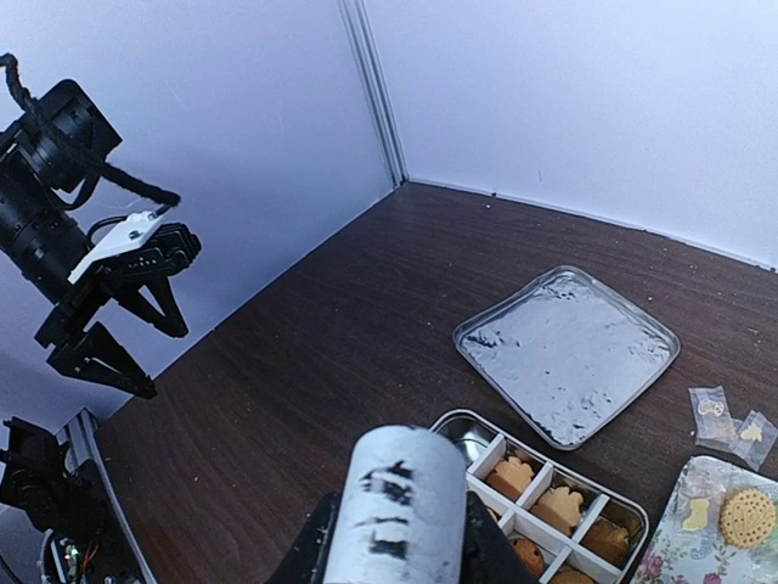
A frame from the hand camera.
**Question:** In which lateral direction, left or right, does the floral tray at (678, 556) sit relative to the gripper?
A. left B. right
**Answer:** B.

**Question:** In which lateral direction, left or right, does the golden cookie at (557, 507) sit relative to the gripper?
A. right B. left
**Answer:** A.

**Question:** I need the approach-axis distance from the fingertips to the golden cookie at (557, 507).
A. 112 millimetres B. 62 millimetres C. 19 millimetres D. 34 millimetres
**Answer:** A.

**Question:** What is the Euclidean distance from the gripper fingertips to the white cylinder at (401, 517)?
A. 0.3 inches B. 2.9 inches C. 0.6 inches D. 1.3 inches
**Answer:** D.

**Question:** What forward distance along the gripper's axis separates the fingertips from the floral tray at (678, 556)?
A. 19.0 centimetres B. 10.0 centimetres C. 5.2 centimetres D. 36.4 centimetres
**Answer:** C.

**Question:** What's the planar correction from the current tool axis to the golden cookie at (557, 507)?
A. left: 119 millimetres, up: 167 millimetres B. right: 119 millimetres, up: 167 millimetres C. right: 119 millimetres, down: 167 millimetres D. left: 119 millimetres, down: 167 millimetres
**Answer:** C.

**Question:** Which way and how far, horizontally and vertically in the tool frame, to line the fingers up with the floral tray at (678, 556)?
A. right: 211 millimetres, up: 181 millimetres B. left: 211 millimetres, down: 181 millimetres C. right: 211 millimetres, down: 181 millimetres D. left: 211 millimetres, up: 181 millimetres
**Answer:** C.

